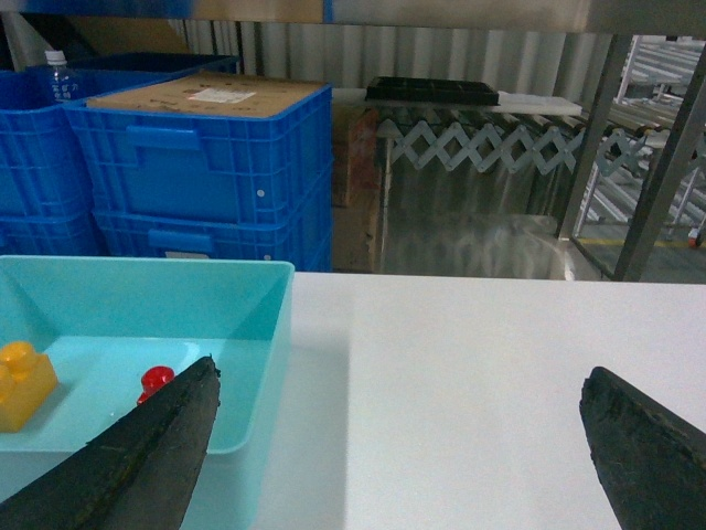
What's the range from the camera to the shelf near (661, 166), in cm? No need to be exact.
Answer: 93cm
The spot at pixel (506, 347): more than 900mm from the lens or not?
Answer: no
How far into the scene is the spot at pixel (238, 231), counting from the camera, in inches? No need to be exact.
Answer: 26in
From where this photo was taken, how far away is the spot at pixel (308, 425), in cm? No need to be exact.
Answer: 42cm
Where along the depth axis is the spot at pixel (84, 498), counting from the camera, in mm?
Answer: 62mm
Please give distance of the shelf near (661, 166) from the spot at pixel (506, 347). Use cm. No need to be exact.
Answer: 69cm
